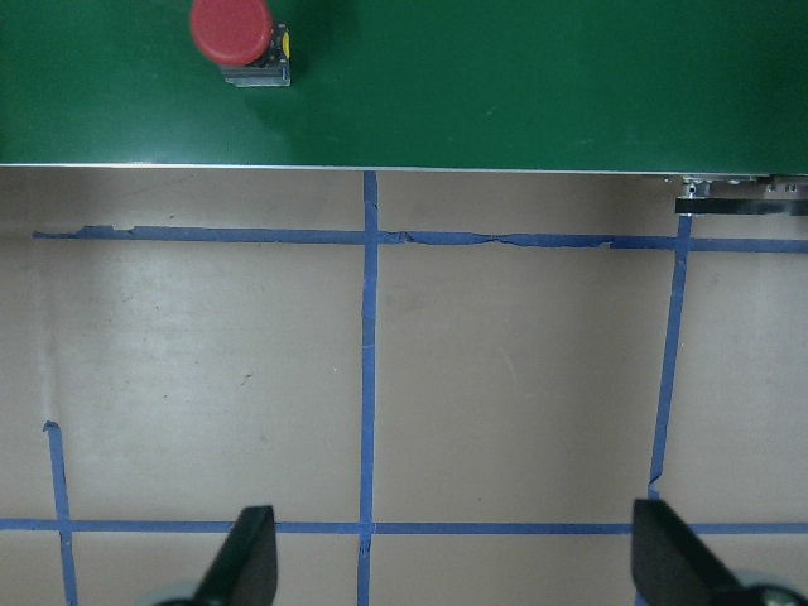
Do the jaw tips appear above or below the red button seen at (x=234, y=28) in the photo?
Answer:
The jaw tips appear below the red button seen at (x=234, y=28) in the photo.
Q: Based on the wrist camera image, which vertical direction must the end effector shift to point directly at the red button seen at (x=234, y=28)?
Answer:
Move the hand up.
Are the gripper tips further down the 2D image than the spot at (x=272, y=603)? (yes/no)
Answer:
No.
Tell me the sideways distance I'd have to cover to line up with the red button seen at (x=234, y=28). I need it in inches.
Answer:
I'd say 3.9 inches to the left.
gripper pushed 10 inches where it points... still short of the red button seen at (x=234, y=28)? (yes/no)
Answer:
No
